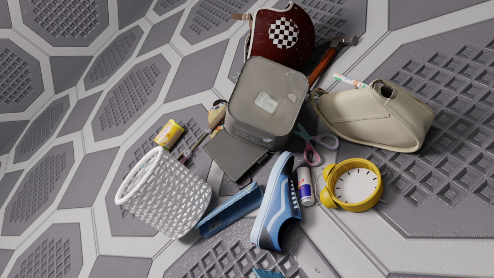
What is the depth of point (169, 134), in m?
1.26
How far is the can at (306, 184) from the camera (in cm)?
84.1
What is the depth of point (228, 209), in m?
0.90
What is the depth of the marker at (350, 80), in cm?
94.6
